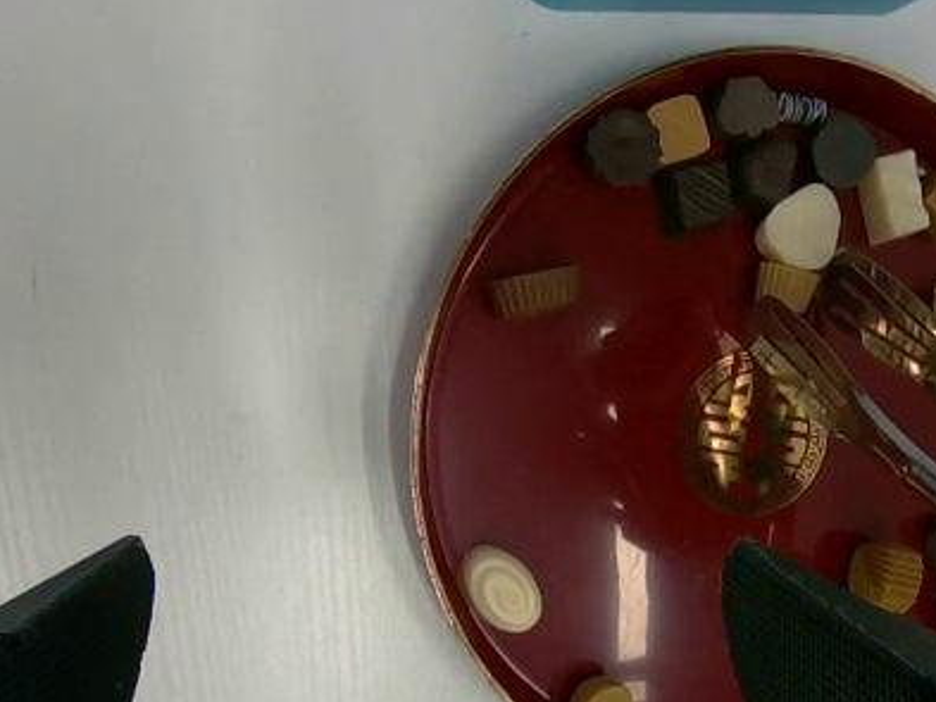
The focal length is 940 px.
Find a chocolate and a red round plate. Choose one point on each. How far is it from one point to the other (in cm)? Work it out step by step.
Chocolate: at (622, 141), depth ≈ 34.6 cm
Red round plate: at (546, 420), depth ≈ 36.8 cm
Gap across the image ≈ 10.6 cm
Depth gap = 36.8 − 34.6 = 2.2 cm
Distance = √(gap across the image² + depth gap²) = √(10.6² + 2.2²) = 10.8 cm
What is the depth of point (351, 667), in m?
0.364
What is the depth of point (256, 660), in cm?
35.5
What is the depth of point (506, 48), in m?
0.354
